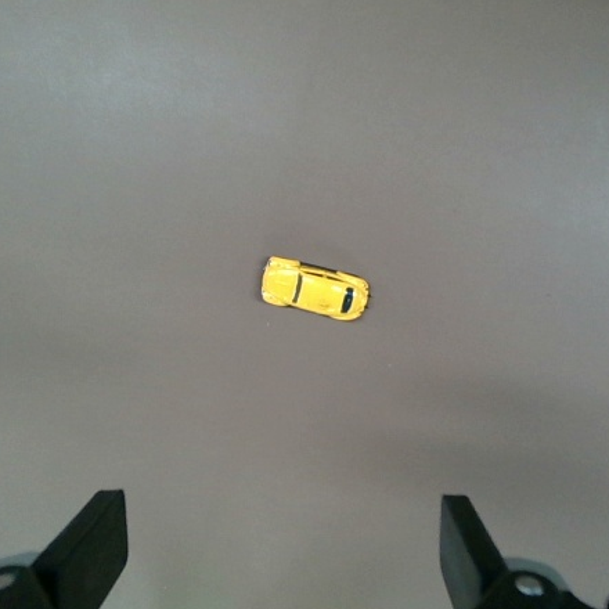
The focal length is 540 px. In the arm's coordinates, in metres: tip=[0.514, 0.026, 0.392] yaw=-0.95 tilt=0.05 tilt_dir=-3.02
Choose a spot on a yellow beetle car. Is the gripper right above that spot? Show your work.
Yellow beetle car: pixel (314, 288)
Going straight down, the gripper lands at: (318, 311)
Offset right in the image ≈ -0.002 m
Offset up in the image ≈ 0.023 m
Image right, in the arm's axes = (cos(yaw), sin(yaw)) = (cos(-0.95), sin(-0.95)) = (0.582, -0.813)
Image up, in the arm's axes = (-sin(yaw), cos(yaw)) = (0.813, 0.582)
Move = offset right × image right + offset up × image up = -0.002 × (0.582, -0.813) + 0.023 × (0.813, 0.582) = (0.018, 0.015) m
Target = tip + move = (0.514, 0.026) + (0.018, 0.015) = (0.532, 0.041) m
Distance to move = √(0.018² + 0.015²) = 0.023 m
Lined up (within 0.02 m)? 0.023 ≥ 0.02, so no
